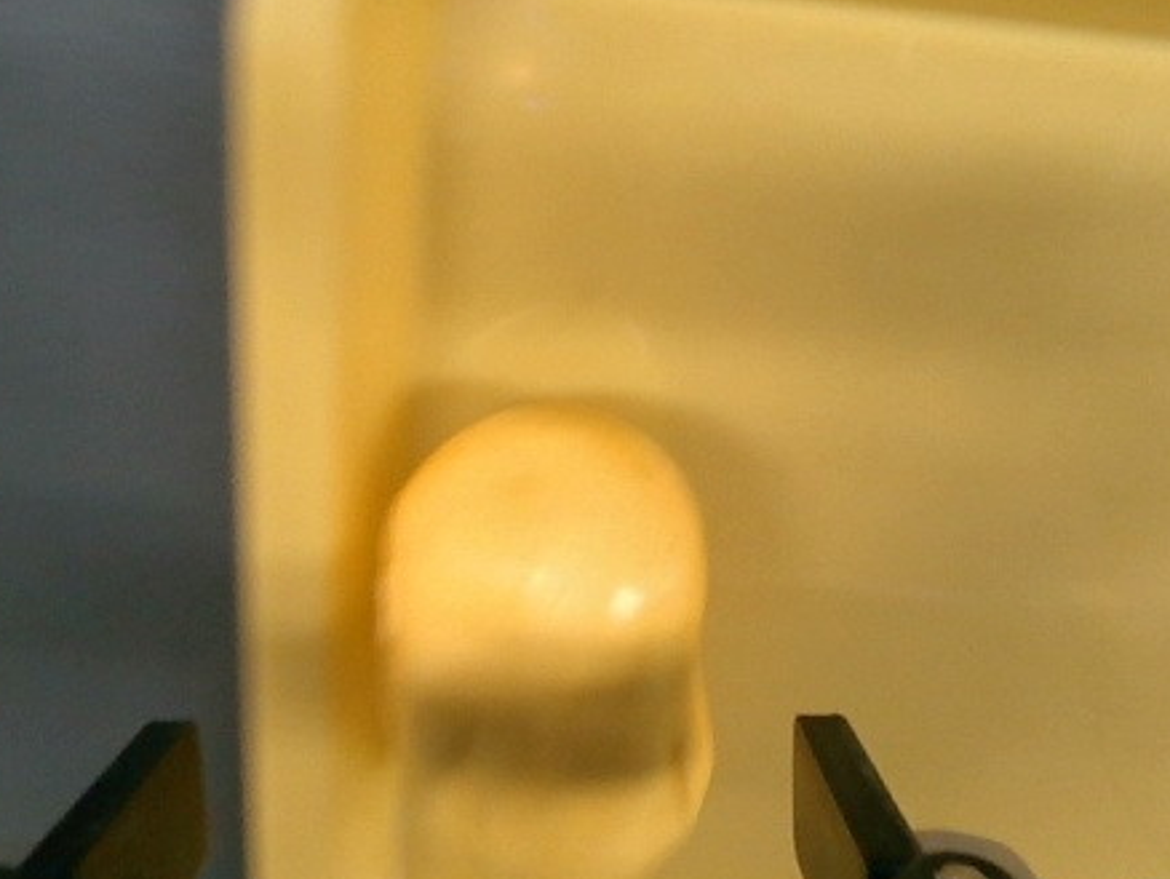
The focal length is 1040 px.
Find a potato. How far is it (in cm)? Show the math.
Location: (538, 594)
Opposite edges: (381, 653), (702, 644)
Span in pixels = sqrt((702 - 381)^2 + (653 - 644)^2) = 321 px
Actual span: about 5.4 cm
Distance from the camera = focal length * actual span / span in pixels = 1040 * 5.4 / 321 = 17.5 cm
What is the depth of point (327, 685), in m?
0.19
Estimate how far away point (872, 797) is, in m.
0.12
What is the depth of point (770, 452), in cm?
19.9
